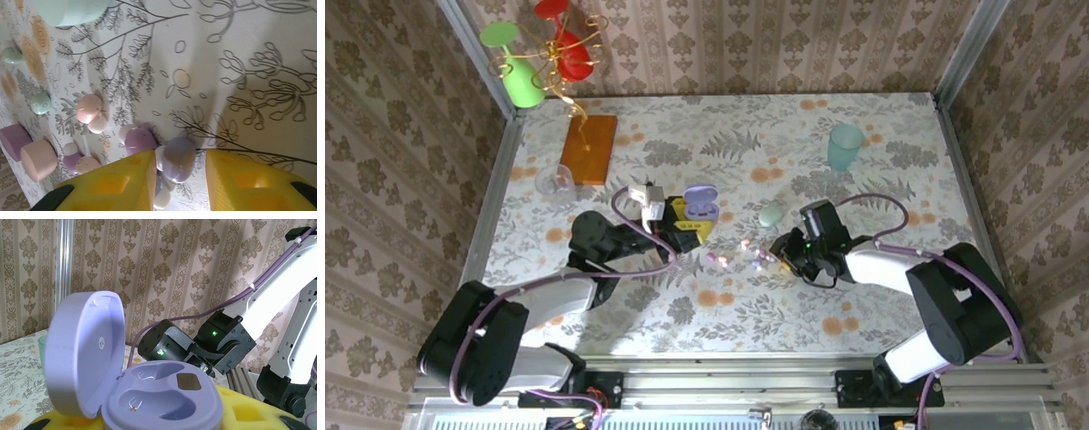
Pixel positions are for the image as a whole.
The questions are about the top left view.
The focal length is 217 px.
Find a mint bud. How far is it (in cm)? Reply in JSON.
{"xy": [41, 102], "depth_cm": 19.4}
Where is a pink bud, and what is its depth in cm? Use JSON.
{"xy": [89, 107], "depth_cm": 13.1}
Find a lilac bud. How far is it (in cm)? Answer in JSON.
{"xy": [139, 140], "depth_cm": 11.0}
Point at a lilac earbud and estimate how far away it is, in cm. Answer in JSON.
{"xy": [181, 154], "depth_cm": 9.4}
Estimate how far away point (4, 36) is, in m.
0.229
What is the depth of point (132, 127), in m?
0.119
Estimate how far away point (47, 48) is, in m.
0.169
